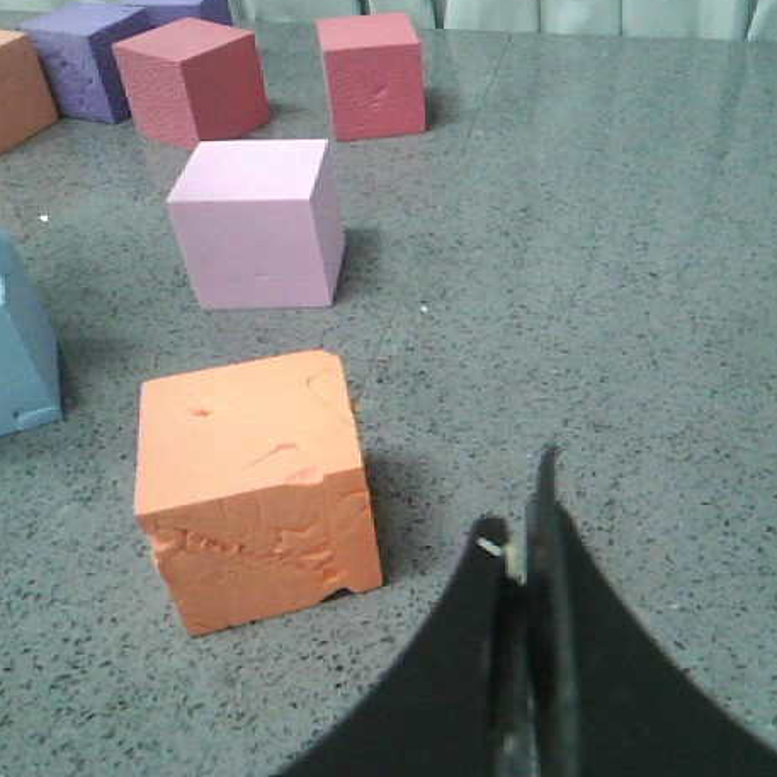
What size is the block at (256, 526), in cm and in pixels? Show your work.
Actual span ~ 8.1 cm
Opposite edges: (225, 367), (274, 613)
Span in pixels = sqrt((274 - 225)**2 + (613 - 367)**2) = 251 px
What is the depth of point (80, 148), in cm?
54.4
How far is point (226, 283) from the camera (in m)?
0.396
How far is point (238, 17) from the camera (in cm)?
74.5
